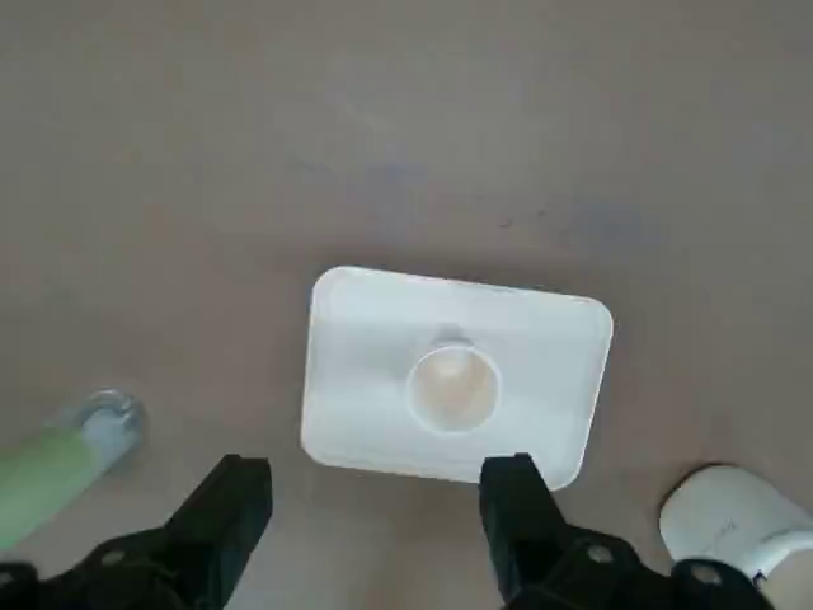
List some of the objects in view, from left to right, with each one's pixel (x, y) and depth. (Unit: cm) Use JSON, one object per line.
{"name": "green bottle", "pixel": [40, 475], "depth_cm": 40.8}
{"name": "white plastic tray", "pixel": [369, 328], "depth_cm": 50.6}
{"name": "white cup", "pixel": [455, 386], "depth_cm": 51.8}

